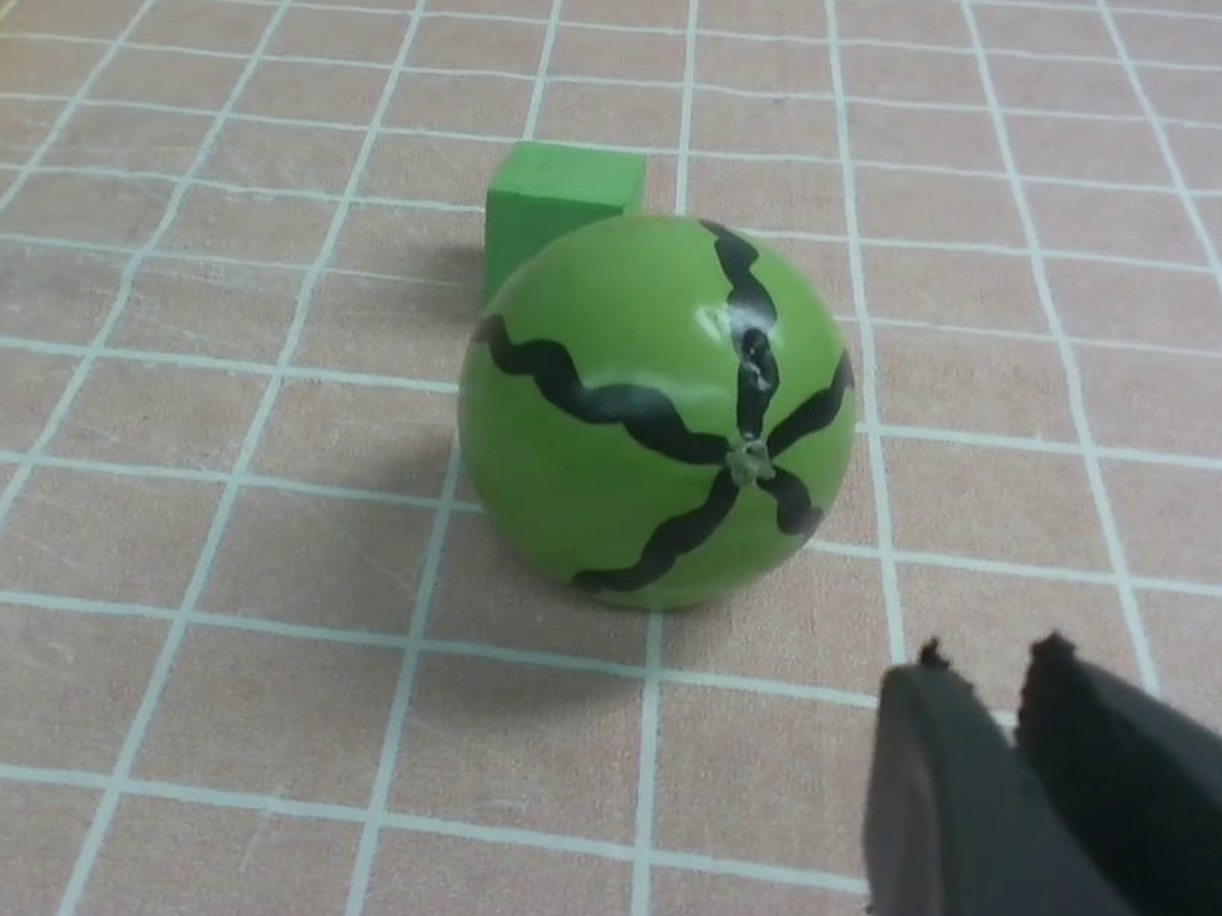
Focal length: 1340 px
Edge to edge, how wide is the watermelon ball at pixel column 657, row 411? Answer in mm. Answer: About 74 mm, judging by the image.
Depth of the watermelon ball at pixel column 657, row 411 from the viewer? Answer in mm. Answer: It's 235 mm away.
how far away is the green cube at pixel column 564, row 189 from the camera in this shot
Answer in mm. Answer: Close to 329 mm.
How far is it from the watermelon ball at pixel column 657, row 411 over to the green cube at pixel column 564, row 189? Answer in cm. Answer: About 11.0 cm apart.
